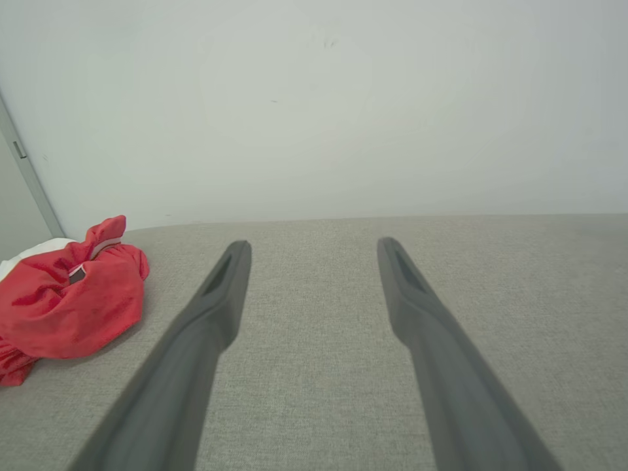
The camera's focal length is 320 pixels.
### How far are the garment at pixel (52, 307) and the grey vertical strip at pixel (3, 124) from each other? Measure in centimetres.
61.6

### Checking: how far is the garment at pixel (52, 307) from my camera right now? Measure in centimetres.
26.7

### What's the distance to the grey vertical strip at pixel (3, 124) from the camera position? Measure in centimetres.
63.2

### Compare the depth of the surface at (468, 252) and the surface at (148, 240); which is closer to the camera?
surface at (468, 252)

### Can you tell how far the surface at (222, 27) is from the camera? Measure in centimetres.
54.4

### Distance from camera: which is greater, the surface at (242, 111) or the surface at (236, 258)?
surface at (242, 111)

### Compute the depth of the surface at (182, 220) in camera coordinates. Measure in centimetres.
73.5

